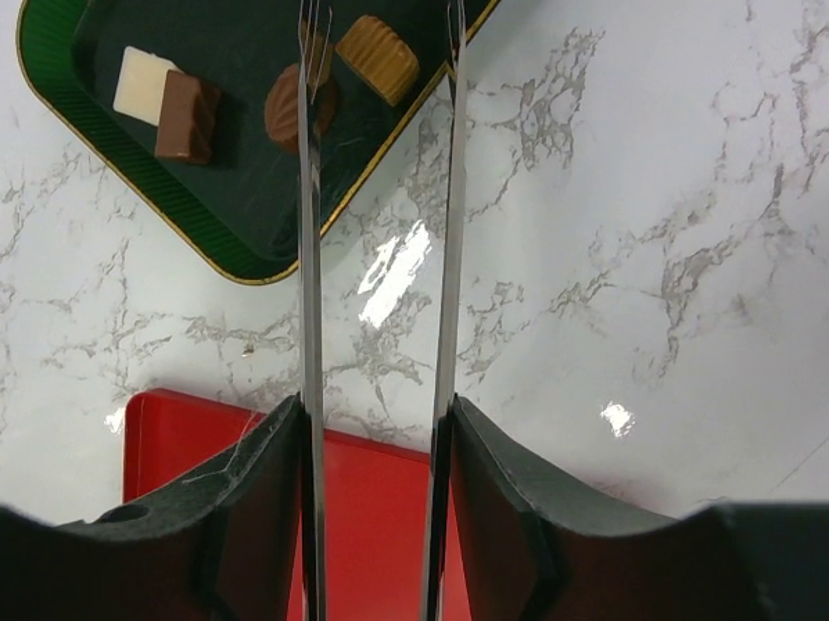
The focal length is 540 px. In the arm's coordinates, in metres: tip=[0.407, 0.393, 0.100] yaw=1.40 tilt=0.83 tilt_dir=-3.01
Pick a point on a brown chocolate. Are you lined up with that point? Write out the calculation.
Brown chocolate: pixel (189, 104)
Going straight down, the gripper lands at: (438, 366)
Gap right in the image ≈ -0.100 m
Gap up in the image ≈ 0.110 m
Image right, in the arm's axes = (cos(yaw), sin(yaw)) = (cos(1.40), sin(1.40)) = (0.170, 0.985)
Image up, in the arm's axes = (-sin(yaw), cos(yaw)) = (-0.985, 0.170)
Move = gap right × image right + gap up × image up = -0.100 × (0.170, 0.985) + 0.110 × (-0.985, 0.170) = (-0.125, -0.080) m
Goal = tip + move = (0.407, 0.393) + (-0.125, -0.080) = (0.282, 0.313) m
Length of the move = √((-0.125)² + (-0.080)²) = 0.148 m
Lined up (within 0.02 m)? 0.148 ≥ 0.02, so no
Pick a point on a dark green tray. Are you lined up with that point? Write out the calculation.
Dark green tray: pixel (47, 21)
Going straight down, the gripper lands at: (438, 366)
Gap right in the image ≈ -0.183 m
Gap up in the image ≈ 0.158 m
Image right, in the arm's axes = (cos(yaw), sin(yaw)) = (cos(1.40), sin(1.40)) = (0.170, 0.985)
Image up, in the arm's axes = (-sin(yaw), cos(yaw)) = (-0.985, 0.170)
Move = gap right × image right + gap up × image up = -0.183 × (0.170, 0.985) + 0.158 × (-0.985, 0.170) = (-0.187, -0.153) m
Goal = tip + move = (0.407, 0.393) + (-0.187, -0.153) = (0.220, 0.240) m
Length of the move = √((-0.187)² + (-0.153)²) = 0.242 m
Lined up (within 0.02 m)? 0.242 ≥ 0.02, so no
